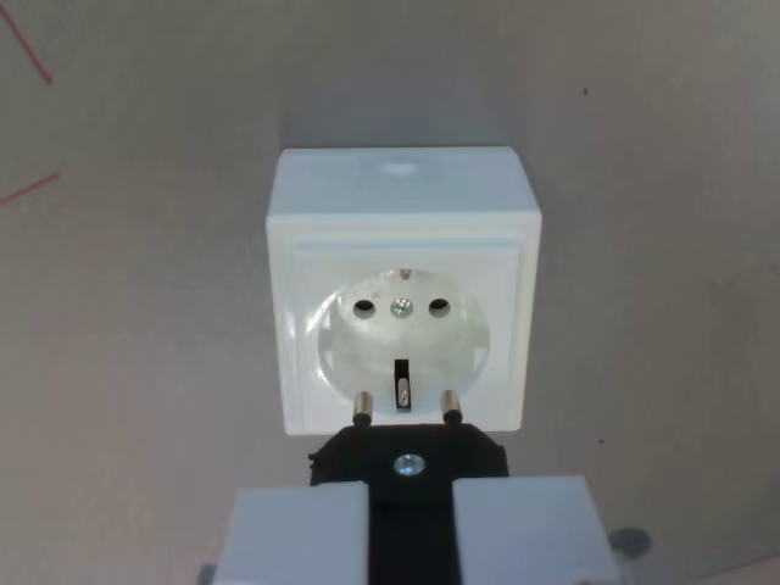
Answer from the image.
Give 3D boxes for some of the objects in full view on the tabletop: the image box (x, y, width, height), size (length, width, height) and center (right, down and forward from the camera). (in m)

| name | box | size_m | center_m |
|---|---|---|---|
| white power socket | [267, 147, 274, 287] | [0.059, 0.058, 0.052] | [0.002, -0.004, 0.191] |

